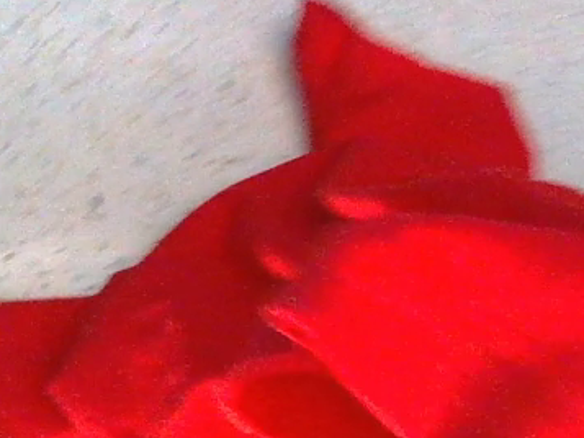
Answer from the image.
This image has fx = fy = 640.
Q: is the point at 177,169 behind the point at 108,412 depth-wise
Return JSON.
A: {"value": true}
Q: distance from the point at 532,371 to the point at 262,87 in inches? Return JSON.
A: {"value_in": 9.1}
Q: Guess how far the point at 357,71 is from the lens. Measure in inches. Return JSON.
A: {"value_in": 12.2}
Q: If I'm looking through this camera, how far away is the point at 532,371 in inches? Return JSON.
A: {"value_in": 4.5}
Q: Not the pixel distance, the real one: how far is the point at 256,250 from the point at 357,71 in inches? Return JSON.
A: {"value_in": 4.3}
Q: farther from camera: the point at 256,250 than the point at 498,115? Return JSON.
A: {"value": false}
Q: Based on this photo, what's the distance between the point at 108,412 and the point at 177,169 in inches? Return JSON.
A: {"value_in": 4.5}
